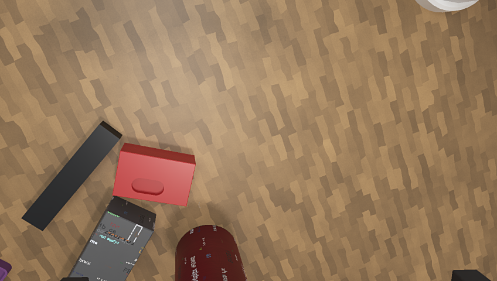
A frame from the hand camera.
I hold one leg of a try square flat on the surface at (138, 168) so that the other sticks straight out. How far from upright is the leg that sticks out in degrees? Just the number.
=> 0
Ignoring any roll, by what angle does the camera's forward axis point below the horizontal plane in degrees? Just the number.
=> 73
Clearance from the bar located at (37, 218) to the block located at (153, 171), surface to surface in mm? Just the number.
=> 6
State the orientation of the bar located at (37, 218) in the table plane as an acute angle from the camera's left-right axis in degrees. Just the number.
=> 48
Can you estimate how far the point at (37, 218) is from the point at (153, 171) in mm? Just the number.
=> 116
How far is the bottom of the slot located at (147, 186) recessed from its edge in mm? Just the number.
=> 5
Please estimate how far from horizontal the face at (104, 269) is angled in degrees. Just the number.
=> 0
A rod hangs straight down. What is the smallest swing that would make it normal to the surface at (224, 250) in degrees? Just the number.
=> 90
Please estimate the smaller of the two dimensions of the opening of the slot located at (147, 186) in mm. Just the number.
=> 15
